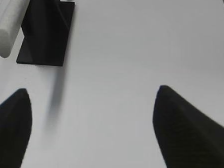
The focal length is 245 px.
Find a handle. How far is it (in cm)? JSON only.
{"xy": [15, 7], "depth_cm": 28.5}
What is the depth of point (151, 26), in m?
0.470
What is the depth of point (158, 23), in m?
0.475
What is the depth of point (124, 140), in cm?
34.2
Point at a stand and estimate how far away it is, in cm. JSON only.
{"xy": [48, 20], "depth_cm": 40.6}
